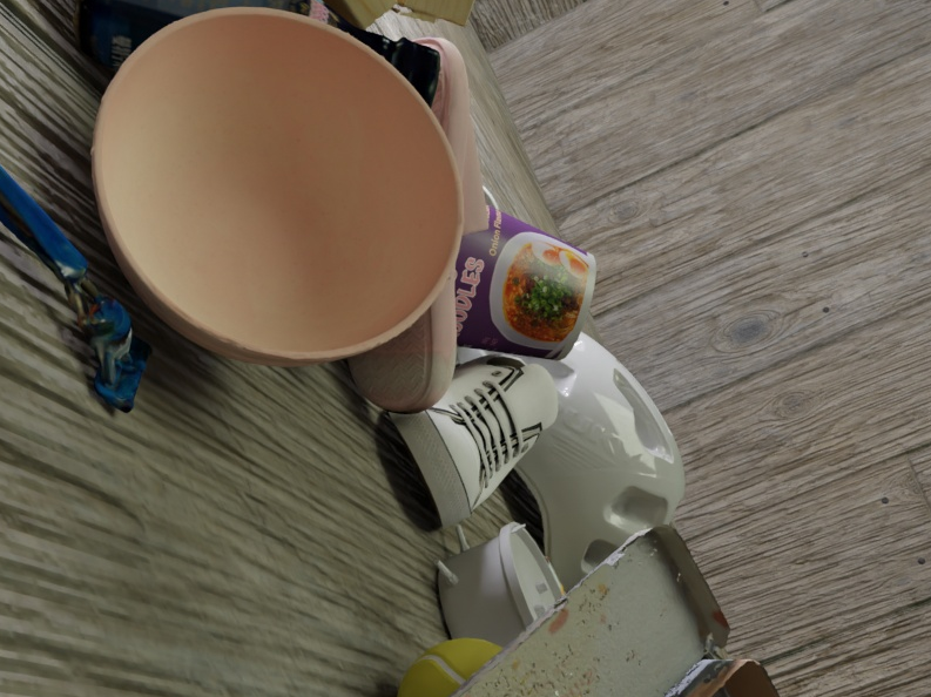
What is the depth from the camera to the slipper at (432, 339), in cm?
64.4
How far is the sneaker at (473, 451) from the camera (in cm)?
75.2
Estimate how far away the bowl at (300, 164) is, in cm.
45.4
